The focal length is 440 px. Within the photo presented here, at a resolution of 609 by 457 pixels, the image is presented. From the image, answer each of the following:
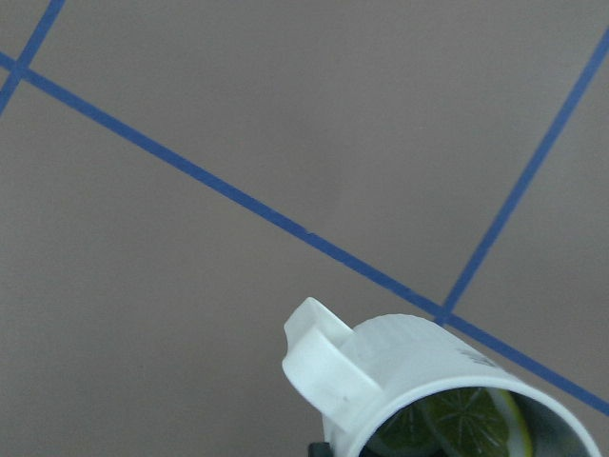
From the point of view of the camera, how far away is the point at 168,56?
1.181 ft

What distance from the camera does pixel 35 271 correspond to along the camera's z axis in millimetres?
363

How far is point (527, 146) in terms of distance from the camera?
372 mm

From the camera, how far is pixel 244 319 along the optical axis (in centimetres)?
36.9

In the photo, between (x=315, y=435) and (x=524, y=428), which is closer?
(x=524, y=428)

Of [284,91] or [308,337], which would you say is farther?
[284,91]

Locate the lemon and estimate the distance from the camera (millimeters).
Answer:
(466, 419), 167 millimeters

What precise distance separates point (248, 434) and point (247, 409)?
0.02 metres

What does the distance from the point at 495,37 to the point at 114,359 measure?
0.41 m

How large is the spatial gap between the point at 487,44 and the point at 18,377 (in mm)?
479

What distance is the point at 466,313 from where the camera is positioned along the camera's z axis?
375 mm

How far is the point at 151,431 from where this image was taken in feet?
1.22

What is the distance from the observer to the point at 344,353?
0.17 meters

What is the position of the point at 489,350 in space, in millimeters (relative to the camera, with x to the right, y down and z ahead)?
(158, 103, 378)

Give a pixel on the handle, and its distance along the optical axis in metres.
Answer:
(319, 357), 0.147 metres

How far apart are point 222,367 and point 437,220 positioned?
0.22 metres

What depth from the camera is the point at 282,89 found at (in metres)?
0.36

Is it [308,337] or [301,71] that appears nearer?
[308,337]

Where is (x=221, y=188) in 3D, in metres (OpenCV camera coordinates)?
(-0.069, -0.035, 0.365)
